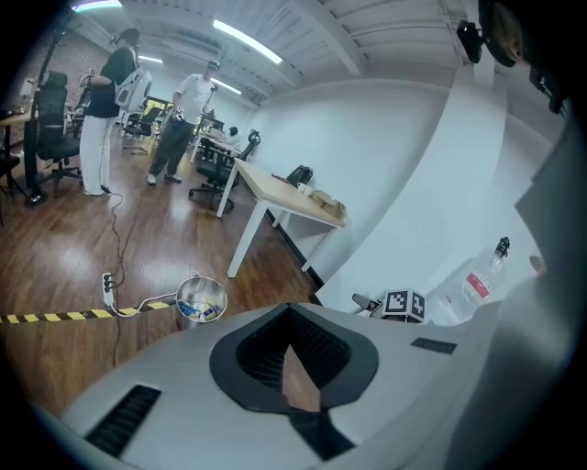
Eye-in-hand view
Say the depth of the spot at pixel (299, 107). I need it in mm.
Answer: The camera is 2275mm from the spot at pixel (299, 107).
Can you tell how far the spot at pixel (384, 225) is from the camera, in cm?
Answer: It's 91.7cm away.
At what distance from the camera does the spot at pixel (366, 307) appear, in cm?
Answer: Looks like 32.1cm.
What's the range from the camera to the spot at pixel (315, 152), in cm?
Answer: I'd estimate 183.5cm.
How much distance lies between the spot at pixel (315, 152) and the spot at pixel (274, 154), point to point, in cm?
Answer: My estimate is 116.2cm.
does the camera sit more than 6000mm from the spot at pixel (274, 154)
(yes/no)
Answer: No
